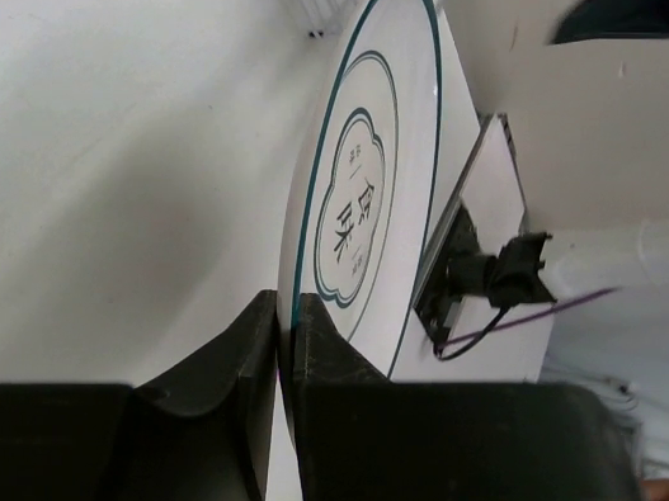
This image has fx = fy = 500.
The range from the camera to the spot at pixel (x=422, y=294) is 65.4 cm.
In camera coordinates, the spot at pixel (x=391, y=490) has a depth of 3.0 cm.
The real-world distance between the spot at pixel (x=391, y=490) and the spot at pixel (x=597, y=346) is approximately 152.6 cm.
Straight-line distance, the spot at pixel (x=471, y=480) to the spot at pixel (x=274, y=468): 47.1 cm.
The nearer to the camera, of the spot at pixel (x=471, y=480) and the spot at pixel (x=597, y=346), is the spot at pixel (x=471, y=480).
The z-distance from the camera to the spot at pixel (x=563, y=76) is 74.9 cm.
Looking through the camera, the spot at pixel (x=274, y=468) is about 45.8 cm away.
